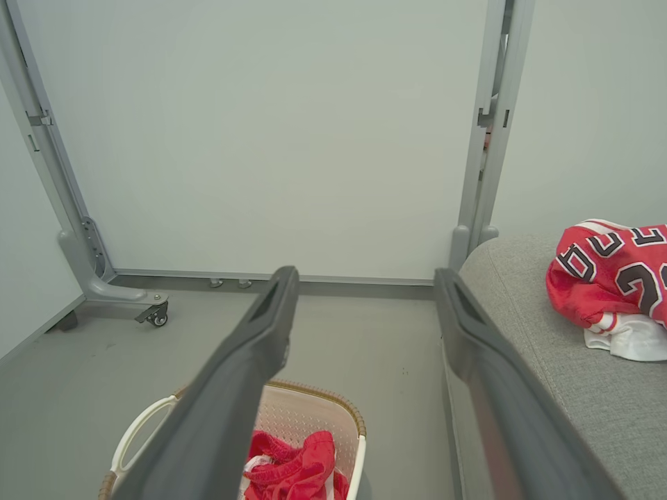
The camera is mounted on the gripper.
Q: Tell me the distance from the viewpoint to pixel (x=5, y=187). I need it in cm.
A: 67.9 centimeters
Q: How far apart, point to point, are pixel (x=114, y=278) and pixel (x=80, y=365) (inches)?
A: 11.5 inches
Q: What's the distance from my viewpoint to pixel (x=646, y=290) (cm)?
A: 26.9 centimeters
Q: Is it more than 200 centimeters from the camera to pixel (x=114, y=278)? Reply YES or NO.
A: NO
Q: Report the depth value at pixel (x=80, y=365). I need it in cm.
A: 78.1 centimeters
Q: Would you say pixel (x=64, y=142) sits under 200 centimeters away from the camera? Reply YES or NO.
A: YES
